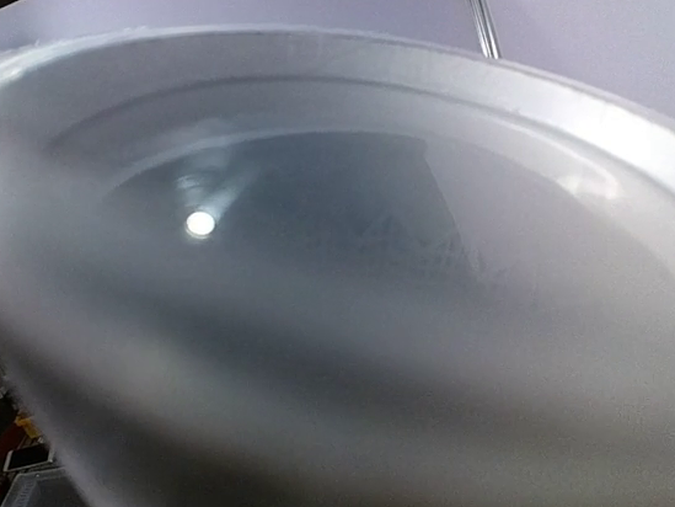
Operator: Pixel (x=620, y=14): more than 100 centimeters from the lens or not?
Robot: nope
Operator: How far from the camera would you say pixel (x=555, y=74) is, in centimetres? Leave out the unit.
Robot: 64.6
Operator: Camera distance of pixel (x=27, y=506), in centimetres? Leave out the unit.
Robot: 55.8
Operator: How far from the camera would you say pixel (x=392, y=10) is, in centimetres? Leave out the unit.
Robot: 71.0
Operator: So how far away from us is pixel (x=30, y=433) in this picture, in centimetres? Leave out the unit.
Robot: 78.2
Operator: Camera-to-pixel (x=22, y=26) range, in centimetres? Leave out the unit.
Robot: 52.0
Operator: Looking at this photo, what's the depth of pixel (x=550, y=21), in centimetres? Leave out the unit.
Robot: 60.4
